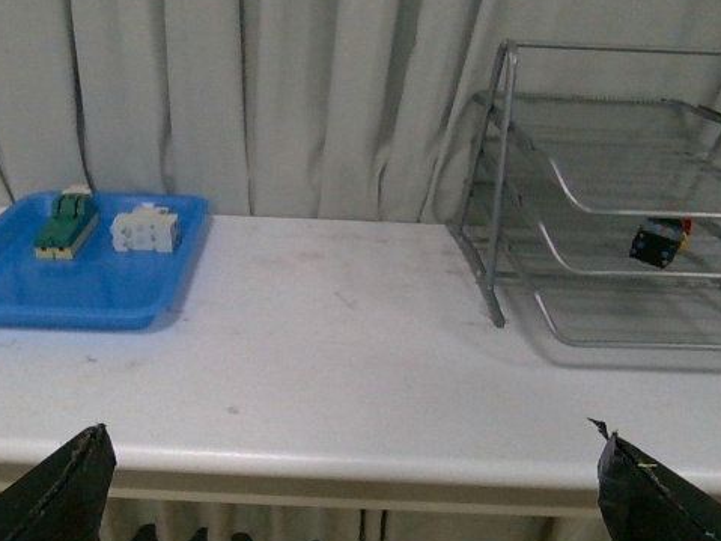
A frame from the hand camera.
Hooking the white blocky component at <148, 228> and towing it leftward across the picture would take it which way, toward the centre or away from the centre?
away from the centre
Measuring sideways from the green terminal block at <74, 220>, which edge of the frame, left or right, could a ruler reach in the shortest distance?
left
